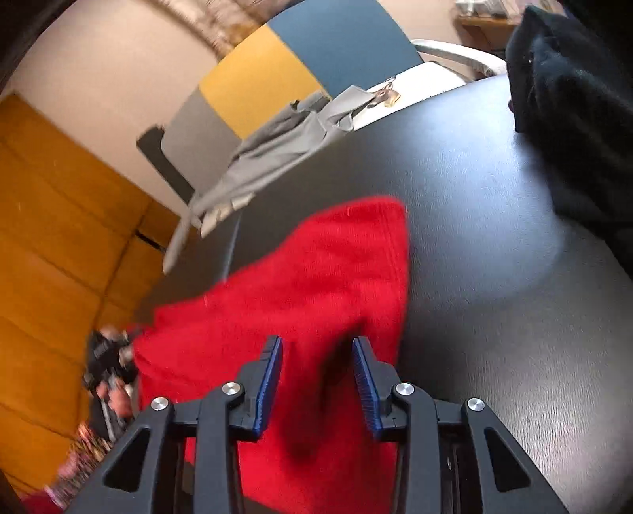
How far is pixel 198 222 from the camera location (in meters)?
0.98

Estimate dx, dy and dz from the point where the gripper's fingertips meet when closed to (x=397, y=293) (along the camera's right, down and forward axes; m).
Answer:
(0.056, -0.025, 0.035)

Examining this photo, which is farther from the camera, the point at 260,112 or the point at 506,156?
the point at 260,112

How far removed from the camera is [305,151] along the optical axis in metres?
0.61

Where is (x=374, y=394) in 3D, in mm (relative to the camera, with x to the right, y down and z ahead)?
(21, 42, 79)

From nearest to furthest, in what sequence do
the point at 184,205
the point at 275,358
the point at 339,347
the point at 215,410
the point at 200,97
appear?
the point at 215,410, the point at 275,358, the point at 339,347, the point at 200,97, the point at 184,205

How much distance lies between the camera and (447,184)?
20.0 centimetres

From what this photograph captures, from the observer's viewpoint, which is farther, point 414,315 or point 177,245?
point 177,245

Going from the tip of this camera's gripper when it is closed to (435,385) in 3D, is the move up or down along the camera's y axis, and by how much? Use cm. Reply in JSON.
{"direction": "down", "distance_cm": 3.6}

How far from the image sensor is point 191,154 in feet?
2.92

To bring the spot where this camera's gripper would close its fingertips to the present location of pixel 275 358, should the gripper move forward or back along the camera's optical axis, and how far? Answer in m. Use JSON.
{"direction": "back", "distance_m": 0.023}

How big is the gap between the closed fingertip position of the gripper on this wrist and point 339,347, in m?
0.04

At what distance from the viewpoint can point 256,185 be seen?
0.72 meters

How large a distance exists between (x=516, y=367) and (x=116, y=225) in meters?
1.66

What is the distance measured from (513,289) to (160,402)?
0.674 ft

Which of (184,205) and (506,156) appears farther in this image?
(184,205)

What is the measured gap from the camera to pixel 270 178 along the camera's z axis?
68.1 cm

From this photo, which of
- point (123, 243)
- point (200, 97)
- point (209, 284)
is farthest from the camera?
point (123, 243)

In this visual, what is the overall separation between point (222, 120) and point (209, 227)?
1.438ft

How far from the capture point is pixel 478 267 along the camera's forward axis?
15.2cm

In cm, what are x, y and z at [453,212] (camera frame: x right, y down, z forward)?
(12.1, -5.7, 18.4)

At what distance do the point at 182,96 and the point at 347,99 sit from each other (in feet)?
2.95

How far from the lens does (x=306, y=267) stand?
21.3 cm

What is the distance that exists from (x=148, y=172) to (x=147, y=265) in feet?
1.97

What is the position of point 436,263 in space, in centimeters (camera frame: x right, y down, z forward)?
(9.6, -1.0, 17.6)

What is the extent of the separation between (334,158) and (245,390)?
35.7 cm

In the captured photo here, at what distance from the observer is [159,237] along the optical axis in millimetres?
1303
